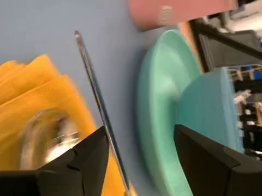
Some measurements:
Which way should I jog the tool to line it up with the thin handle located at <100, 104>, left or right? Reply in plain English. To center on the thin handle located at <100, 104>, the arm must translate left.
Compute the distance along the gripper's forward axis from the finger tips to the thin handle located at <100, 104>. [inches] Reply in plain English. Depth-wise, along the approach, the thin handle located at <100, 104> lies in front of the fingers by 2.1 in.
